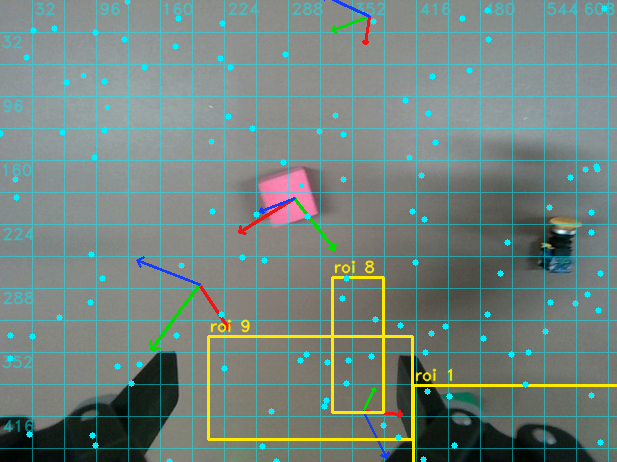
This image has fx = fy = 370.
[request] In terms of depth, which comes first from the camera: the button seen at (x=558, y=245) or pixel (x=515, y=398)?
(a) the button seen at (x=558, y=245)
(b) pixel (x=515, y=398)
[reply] a
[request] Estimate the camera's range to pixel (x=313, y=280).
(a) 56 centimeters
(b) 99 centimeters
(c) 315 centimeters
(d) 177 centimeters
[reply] a
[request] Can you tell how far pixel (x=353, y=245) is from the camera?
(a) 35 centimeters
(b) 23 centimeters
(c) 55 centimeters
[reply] c
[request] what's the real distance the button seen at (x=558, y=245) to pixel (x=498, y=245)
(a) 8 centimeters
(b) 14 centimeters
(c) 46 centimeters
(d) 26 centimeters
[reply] a
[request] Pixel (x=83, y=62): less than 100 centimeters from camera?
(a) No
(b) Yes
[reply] b
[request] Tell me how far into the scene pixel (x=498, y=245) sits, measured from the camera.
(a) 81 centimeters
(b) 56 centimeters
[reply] b
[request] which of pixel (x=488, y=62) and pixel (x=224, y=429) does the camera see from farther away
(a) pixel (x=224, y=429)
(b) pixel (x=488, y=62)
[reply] a
